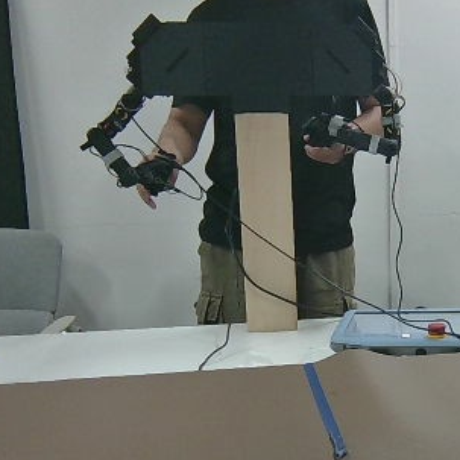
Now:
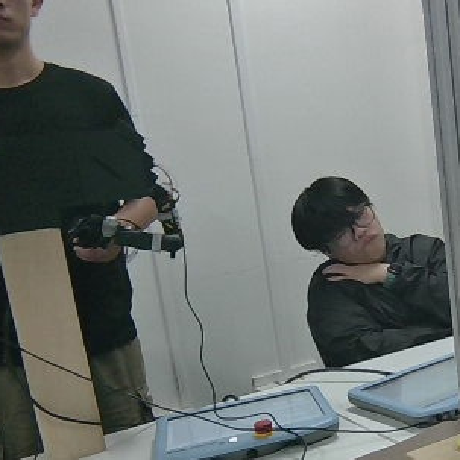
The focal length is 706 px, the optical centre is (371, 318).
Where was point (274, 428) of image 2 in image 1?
[446, 332]
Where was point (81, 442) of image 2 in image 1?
[276, 317]
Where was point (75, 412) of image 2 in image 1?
[276, 287]
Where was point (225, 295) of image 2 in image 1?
[450, 234]
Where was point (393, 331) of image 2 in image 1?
out of view
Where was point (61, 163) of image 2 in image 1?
[299, 52]
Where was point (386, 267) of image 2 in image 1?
out of view
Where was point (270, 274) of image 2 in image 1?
out of view
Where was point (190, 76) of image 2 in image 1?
[453, 10]
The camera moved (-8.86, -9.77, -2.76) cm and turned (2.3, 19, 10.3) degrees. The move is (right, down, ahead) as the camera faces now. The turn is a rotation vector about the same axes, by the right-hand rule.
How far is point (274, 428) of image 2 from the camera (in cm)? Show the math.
Match in image 1: (446, 332)
Lens distortion: small
Without the rotation = (446, 332) rotated by (-2.3, -19, -10.3) degrees = (214, 369)
Shift in x = 214 - 274 = -60 px
Pixels from centre = 214 - 371 = -157 px
Depth = (focal length × move right - pixels from centre × move ahead) / shift = (706 × (-8.86) - (-157) × (-2.76)) / (-60) = (-6255.16 - 433.32) / (-60) = -6688.48 / (-60) = 111.5 cm
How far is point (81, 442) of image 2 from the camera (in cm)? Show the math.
Match in image 1: (276, 317)
Lens distortion: small
Without the rotation = (276, 317) rotated by (-2.3, -19, -10.3) degrees = (22, 389)
Shift in x = 22 - 81 = -59 px
Pixels from centre = 22 - 371 = -349 px
Depth = (focal length × move right - pixels from centre × move ahead) / shift = (706 × (-8.86) - (-349) × (-2.76)) / (-59) = (-6255.16 - 963.24) / (-59) = -7218.4 / (-59) = 122.3 cm
